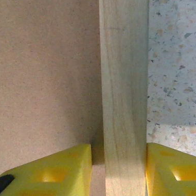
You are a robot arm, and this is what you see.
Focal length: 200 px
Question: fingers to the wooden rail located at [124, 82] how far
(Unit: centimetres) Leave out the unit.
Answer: 3.5

